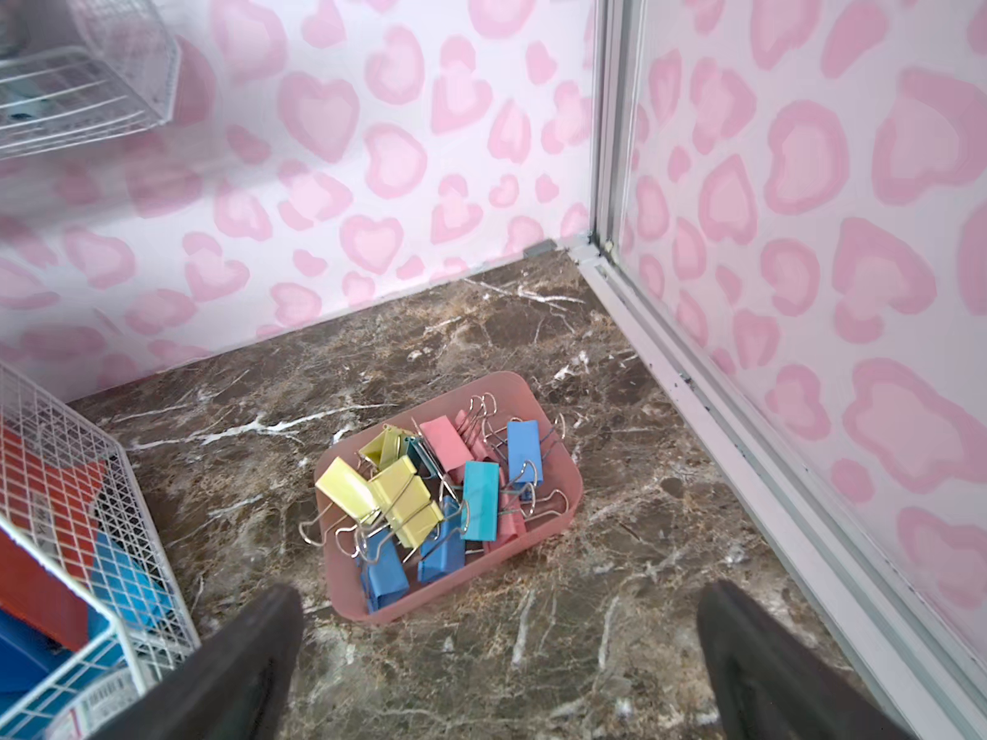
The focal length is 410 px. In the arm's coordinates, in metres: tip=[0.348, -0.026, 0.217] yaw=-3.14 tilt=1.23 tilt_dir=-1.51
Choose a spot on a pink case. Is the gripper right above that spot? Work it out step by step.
Pink case: at (556, 464)
Spot straight below the gripper: (548, 724)
Offset right in the image ≈ 0.018 m
Offset up in the image ≈ 0.143 m
Image right, in the arm's axes = (cos(yaw), sin(yaw)) = (cos(-3.14), sin(-3.14)) = (-1.000, -0.002)
Image up, in the arm's axes = (-sin(yaw), cos(yaw)) = (0.002, -1.000)
Move = offset right × image right + offset up × image up = 0.018 × (-1.000, -0.002) + 0.143 × (0.002, -1.000) = (-0.018, -0.143) m
New position = tip + move = (0.348, -0.026) + (-0.018, -0.143) = (0.330, -0.169) m
Length of the move = √((-0.018)² + (-0.143)²) = 0.144 m
Lined up (within 0.02 m)? 0.144 ≥ 0.02, so no
